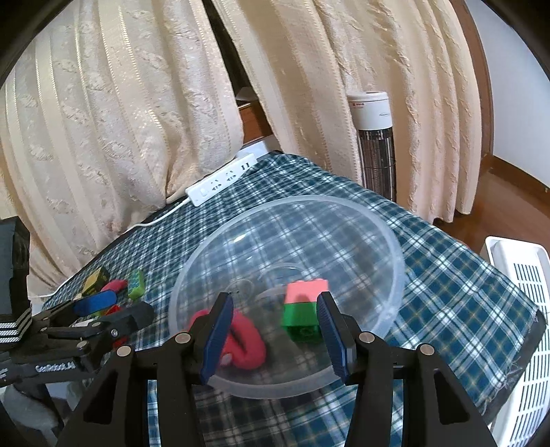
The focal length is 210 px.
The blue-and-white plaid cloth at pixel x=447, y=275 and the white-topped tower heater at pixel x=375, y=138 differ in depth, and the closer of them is the blue-and-white plaid cloth.
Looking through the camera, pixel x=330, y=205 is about 24.1 centimetres away.
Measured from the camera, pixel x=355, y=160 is 49.6 centimetres away.
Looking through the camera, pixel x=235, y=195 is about 42.5 centimetres away.
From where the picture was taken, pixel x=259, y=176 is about 46.7 centimetres away.
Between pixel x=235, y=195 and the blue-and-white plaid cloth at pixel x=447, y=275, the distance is 39.0 centimetres.
